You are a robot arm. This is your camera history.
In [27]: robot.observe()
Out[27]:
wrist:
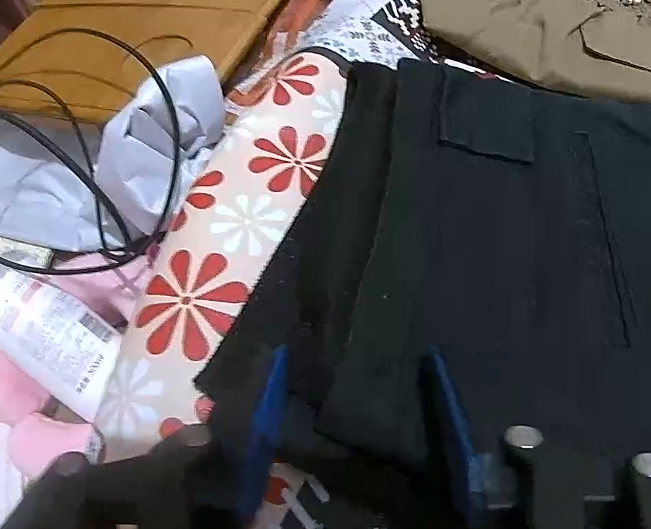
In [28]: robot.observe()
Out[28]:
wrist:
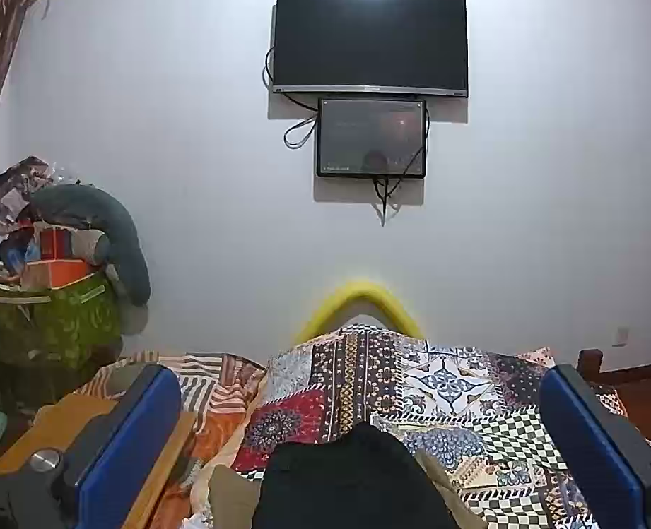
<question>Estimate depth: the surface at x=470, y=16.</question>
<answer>Approximately 56.1in</answer>
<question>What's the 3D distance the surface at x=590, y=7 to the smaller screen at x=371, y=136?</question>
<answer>Approximately 46.0in</answer>
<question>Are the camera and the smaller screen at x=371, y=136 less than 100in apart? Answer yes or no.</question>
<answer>Yes</answer>
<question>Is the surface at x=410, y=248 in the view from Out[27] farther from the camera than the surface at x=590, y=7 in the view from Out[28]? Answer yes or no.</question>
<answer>No</answer>
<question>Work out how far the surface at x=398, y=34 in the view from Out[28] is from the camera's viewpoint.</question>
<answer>Approximately 54.9in</answer>
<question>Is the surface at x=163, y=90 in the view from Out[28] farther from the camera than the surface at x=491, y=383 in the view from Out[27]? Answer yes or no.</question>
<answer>Yes</answer>
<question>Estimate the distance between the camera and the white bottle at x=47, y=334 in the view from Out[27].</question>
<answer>Approximately 9.5in</answer>
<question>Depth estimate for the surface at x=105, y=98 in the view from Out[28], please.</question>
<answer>Approximately 61.0in</answer>
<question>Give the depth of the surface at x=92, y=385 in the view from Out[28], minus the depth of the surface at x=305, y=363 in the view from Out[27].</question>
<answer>35.0in</answer>
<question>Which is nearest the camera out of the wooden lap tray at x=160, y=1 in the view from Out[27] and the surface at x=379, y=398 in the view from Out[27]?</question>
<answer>The surface at x=379, y=398 in the view from Out[27]</answer>
